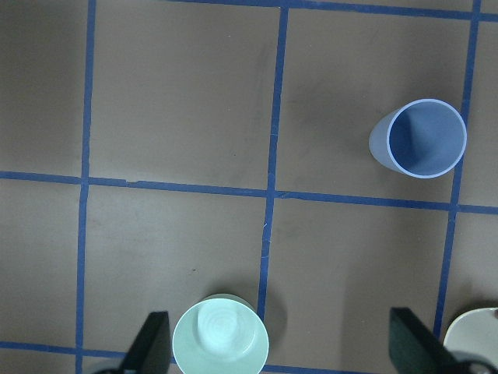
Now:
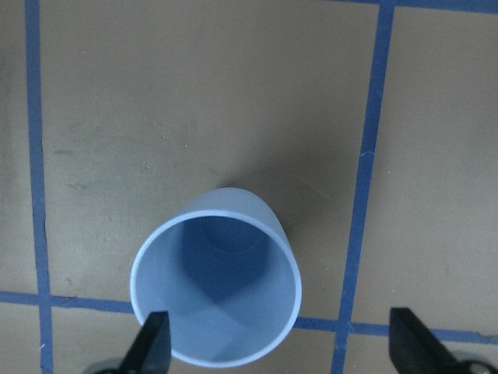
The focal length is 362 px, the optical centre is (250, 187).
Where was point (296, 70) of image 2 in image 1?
[426, 54]
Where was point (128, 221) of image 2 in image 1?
[326, 142]
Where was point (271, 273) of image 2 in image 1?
[425, 157]
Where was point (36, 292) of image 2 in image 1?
[265, 188]
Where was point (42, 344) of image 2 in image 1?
[265, 223]
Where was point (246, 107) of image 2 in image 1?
[398, 74]
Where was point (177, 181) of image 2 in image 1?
[357, 118]
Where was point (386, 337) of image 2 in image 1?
[481, 214]
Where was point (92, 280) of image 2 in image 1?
[302, 179]
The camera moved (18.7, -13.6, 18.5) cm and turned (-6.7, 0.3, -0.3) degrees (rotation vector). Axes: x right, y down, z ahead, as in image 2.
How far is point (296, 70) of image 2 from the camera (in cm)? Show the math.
Match in image 1: (426, 54)
Lens distortion: small
With the camera's turn undone = (426, 54) rotated by (6.7, -0.3, 0.3) degrees = (434, 5)
Disparity in x = 434 - 296 = 138 px
Pixels from centre = 434 - 250 = 184 px
Depth = (focal length × move right - pixels from centre × move ahead) / disparity = (362 × 18.7 - 184 × 18.5) / 138 = (6769.4 - 3404) / 138 = 3365.4 / 138 = 24.4 cm
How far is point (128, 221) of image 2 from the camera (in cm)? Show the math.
Match in image 1: (326, 142)
Lens distortion: small
With the camera's turn undone = (326, 142) rotated by (6.7, -0.3, 0.3) degrees = (326, 99)
Disparity in x = 326 - 128 = 198 px
Pixels from centre = 326 - 250 = 76 px
Depth = (focal length × move right - pixels from centre × move ahead) / disparity = (362 × 18.7 - 76 × 18.5) / 198 = (6769.4 - 1406) / 198 = 5363.4 / 198 = 27.1 cm
